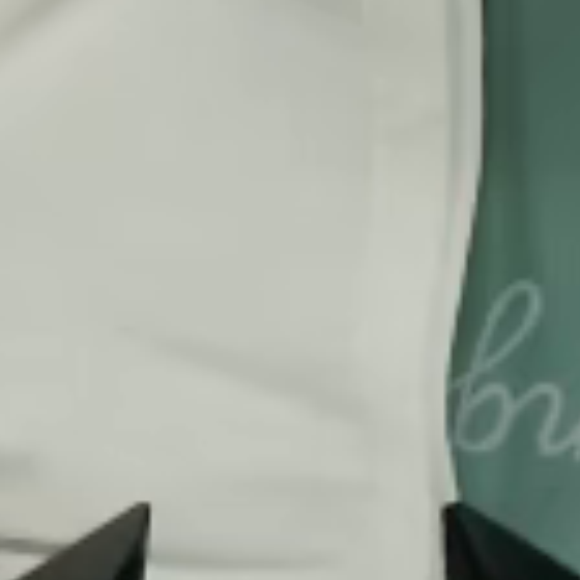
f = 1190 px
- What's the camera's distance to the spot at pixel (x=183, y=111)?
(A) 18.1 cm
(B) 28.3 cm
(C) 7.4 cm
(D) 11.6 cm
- (B)
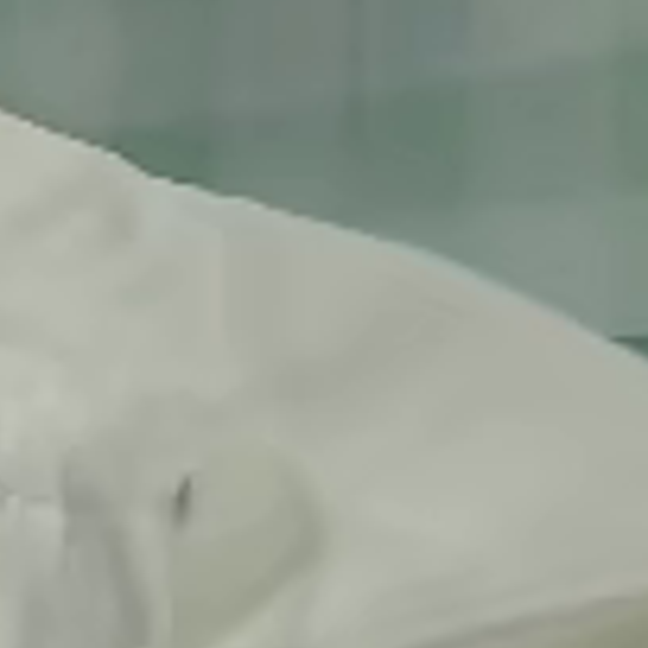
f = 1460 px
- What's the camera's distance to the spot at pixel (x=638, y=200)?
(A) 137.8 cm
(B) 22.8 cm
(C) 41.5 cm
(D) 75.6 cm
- (C)
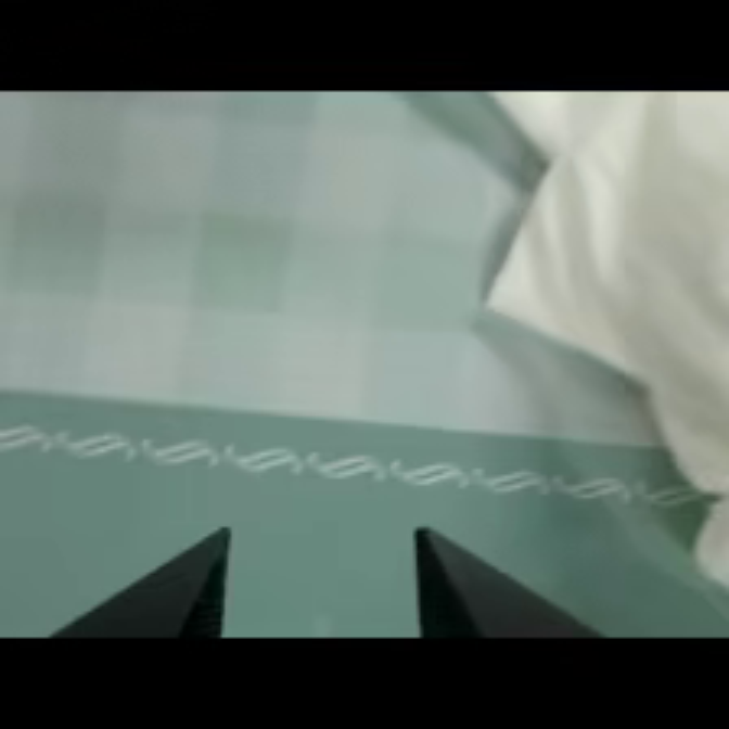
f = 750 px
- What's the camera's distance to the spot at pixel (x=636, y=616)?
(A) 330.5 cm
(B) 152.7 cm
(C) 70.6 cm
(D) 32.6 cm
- (D)
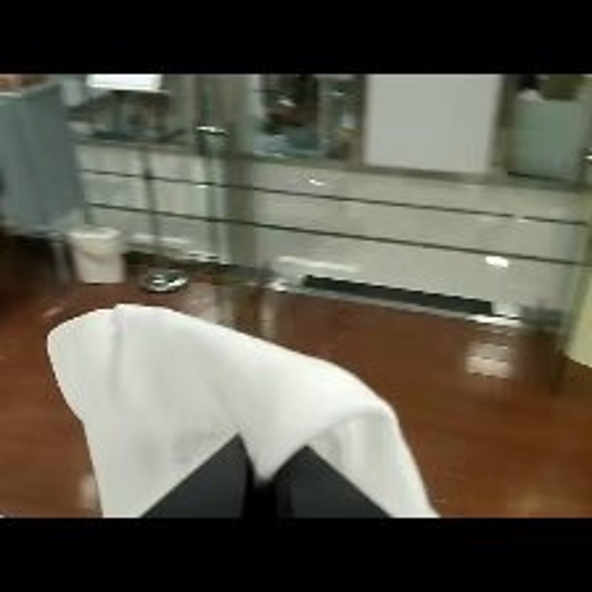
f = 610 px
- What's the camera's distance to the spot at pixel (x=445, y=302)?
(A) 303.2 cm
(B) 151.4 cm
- (B)
